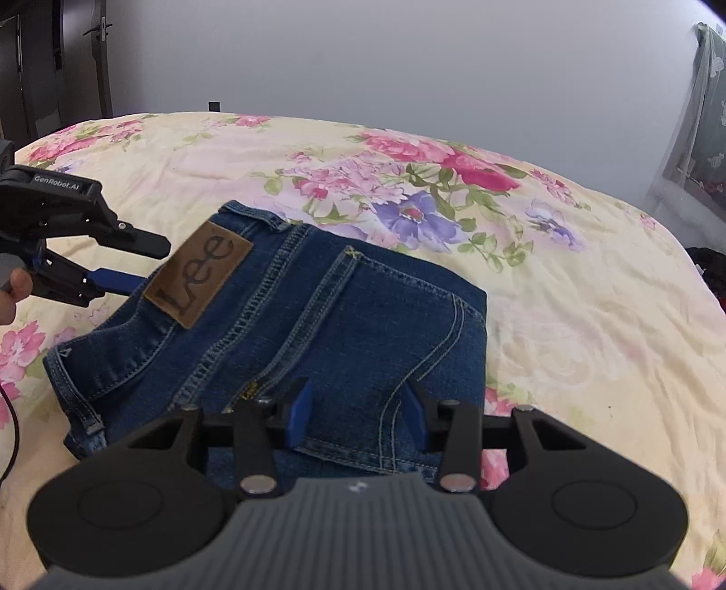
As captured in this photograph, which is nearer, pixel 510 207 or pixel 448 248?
pixel 448 248

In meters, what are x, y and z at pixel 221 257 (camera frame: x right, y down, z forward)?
(-0.093, -0.032, 0.214)

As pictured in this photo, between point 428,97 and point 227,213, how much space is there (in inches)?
59.16

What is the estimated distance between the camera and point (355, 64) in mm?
1328

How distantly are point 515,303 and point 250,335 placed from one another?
231 mm

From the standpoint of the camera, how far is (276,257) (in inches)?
8.62

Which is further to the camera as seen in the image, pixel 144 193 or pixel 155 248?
pixel 144 193

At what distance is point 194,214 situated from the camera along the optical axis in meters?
0.341

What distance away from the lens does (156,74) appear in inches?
59.71

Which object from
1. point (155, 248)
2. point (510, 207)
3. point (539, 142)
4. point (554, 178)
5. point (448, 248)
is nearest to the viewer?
point (155, 248)

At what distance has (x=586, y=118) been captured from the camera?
1.170 m

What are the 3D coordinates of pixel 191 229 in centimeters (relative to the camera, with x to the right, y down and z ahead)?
(-17.9, -8.0, 32.4)

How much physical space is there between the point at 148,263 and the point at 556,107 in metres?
1.695

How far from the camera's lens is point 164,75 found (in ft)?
4.990

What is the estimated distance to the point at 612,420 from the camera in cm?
21.5

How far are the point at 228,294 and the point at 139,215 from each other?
0.805 ft

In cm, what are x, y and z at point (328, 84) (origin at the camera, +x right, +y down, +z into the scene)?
(-15.3, -109.4, 142.5)

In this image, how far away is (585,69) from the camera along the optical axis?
39.75 inches

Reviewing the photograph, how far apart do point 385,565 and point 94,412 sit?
21.9 centimetres

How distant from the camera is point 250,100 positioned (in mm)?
1574

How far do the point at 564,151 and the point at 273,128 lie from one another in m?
1.464

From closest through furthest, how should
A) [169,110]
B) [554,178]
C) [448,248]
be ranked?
[448,248] → [554,178] → [169,110]

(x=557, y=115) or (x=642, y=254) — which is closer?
(x=642, y=254)
